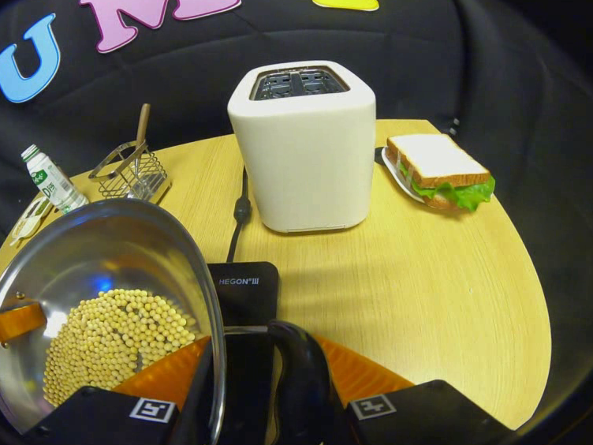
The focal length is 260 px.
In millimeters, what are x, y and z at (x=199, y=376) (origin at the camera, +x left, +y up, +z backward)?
(38, -73, -80)

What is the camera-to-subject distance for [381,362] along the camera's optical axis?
17.6 centimetres

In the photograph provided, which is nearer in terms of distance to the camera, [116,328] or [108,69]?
[116,328]

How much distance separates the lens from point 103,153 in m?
0.586

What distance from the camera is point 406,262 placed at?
24.2 centimetres

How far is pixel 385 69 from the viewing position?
0.512 metres

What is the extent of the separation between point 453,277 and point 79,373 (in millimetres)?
380

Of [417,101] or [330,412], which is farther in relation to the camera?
[417,101]

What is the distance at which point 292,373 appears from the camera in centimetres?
9.6

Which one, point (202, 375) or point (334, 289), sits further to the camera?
point (334, 289)

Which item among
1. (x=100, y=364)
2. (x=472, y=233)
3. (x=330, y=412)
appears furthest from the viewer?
(x=472, y=233)

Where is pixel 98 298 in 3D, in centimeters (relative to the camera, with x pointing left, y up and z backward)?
(19.4, -8.7, -18.2)

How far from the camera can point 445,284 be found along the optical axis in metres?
0.216

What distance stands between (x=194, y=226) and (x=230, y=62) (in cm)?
46.3

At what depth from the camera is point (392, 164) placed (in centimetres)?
33.4

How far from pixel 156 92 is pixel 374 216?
60.6cm

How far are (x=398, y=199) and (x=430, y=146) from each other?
0.099m

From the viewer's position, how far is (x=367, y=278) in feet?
0.773

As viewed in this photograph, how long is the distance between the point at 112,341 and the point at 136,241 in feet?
0.351

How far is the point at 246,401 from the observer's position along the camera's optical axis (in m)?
0.131

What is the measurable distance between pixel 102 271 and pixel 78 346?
0.095 meters

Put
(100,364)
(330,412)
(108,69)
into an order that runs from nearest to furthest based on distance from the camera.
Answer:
(330,412), (100,364), (108,69)

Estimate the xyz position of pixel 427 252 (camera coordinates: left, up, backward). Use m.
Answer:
(-0.143, -0.035, -0.245)
